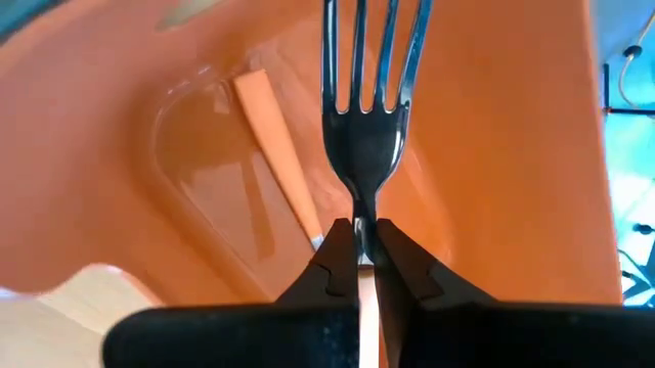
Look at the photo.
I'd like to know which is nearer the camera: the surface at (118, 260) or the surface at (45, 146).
the surface at (45, 146)
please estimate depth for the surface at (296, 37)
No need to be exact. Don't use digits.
one hundred eighty-five millimetres
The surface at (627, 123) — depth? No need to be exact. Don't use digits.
one thousand six hundred seventy-seven millimetres
